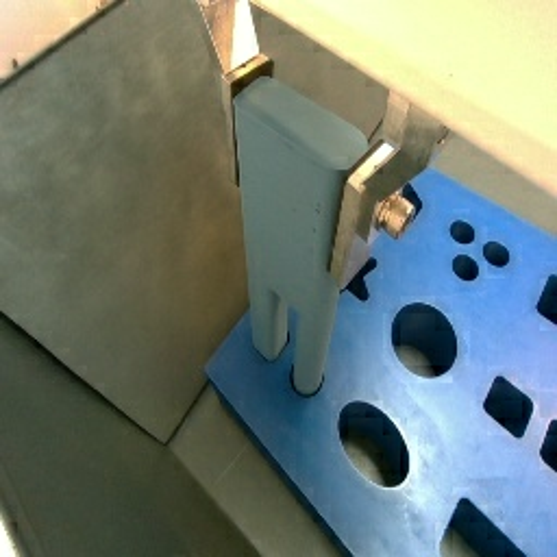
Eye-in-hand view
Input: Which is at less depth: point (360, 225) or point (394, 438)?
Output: point (360, 225)
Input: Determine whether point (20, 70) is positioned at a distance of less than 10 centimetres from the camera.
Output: no
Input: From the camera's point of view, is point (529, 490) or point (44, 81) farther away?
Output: point (44, 81)
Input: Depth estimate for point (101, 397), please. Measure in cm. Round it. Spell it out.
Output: twenty-five centimetres
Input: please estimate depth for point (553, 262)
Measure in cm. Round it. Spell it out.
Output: twenty-five centimetres
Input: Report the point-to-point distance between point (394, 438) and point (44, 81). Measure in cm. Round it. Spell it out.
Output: twenty-nine centimetres
